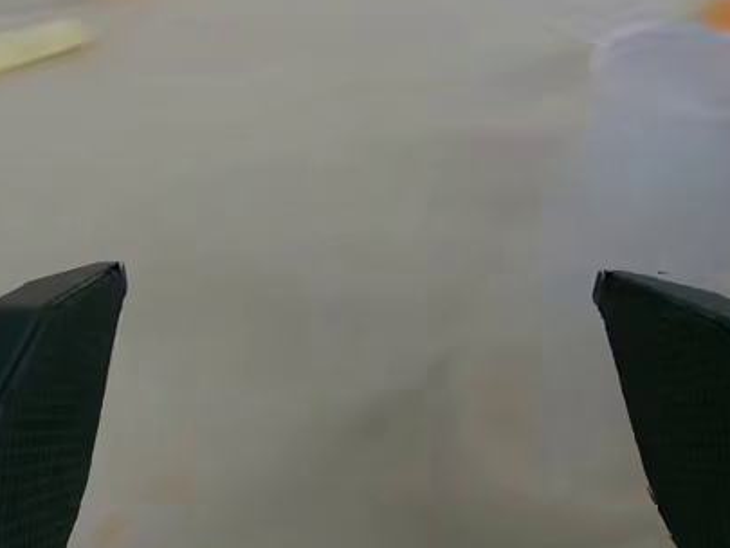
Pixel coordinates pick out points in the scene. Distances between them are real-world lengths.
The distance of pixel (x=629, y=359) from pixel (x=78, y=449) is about 7.1 cm.
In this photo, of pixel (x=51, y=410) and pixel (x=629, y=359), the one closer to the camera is pixel (x=51, y=410).
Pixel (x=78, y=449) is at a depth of 8.0 cm.
